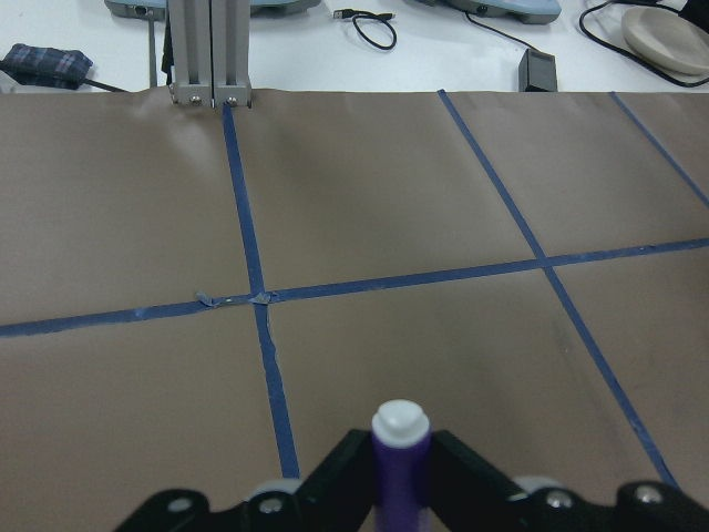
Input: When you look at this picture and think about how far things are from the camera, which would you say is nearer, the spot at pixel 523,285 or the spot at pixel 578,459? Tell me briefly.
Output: Closer: the spot at pixel 578,459
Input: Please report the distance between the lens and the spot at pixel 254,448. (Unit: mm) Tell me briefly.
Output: 303 mm or so.
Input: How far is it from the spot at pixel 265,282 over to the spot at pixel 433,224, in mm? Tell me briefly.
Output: My estimate is 157 mm.
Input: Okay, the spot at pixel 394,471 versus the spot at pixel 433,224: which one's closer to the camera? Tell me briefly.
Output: The spot at pixel 394,471 is the nearer one.
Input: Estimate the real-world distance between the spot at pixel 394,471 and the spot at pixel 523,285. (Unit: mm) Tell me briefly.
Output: Roughly 321 mm.
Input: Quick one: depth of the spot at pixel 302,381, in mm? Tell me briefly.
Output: Maybe 334 mm.
